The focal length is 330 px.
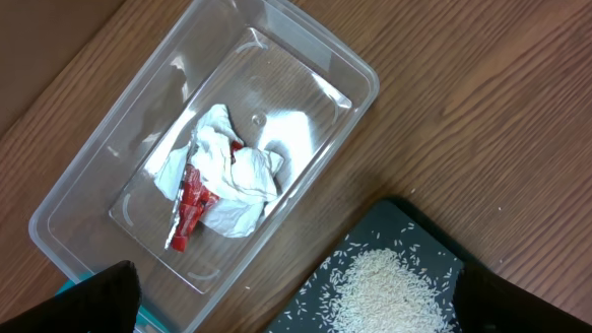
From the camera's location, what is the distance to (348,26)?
0.382 meters

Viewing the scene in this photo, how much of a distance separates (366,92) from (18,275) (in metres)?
0.477

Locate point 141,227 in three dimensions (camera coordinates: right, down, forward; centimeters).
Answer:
(-18.8, 7.5, 40.0)

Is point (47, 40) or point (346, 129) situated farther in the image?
point (47, 40)

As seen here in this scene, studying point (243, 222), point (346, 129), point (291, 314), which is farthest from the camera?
point (291, 314)

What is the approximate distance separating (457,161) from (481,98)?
0.077 m

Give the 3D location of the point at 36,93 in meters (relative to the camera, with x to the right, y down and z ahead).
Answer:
(-0.324, -0.091, 0.404)

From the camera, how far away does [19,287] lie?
0.415 m

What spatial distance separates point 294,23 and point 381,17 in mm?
134

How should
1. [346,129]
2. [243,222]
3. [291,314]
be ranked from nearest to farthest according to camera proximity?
[346,129]
[243,222]
[291,314]

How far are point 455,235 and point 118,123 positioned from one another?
1.226 feet

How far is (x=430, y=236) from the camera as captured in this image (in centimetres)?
36.9

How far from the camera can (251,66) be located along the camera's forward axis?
1.276 ft

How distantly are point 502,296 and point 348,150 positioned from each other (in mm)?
312

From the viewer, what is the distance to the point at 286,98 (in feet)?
1.267

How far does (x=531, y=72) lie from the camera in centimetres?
36.5

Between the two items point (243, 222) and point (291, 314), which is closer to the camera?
point (243, 222)

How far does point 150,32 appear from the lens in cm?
40.0

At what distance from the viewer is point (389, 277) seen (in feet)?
1.226

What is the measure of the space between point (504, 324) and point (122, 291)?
0.308 feet

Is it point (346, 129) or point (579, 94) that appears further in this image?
point (579, 94)

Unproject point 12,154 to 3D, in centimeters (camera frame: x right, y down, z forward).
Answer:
(-36.1, -1.5, 41.5)

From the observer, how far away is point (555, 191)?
1.192 ft
